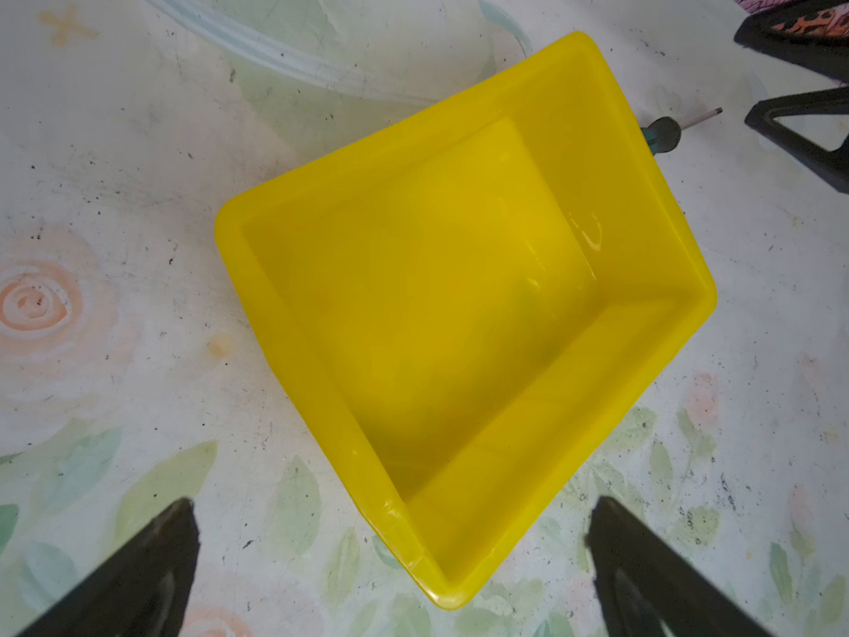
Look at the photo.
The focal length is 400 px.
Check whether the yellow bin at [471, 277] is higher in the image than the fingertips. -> Yes.
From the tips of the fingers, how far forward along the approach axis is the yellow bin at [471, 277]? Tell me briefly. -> About 182mm.
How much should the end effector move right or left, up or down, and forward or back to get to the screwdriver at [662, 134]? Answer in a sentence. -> Head 219mm to the right, 53mm up and 279mm forward.
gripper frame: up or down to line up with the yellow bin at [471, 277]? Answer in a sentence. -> For pointing at the yellow bin at [471, 277], the required vertical shift in the end effector's frame is down.
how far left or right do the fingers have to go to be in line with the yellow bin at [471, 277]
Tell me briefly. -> Something like 53mm to the right.
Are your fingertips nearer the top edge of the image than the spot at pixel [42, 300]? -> No.
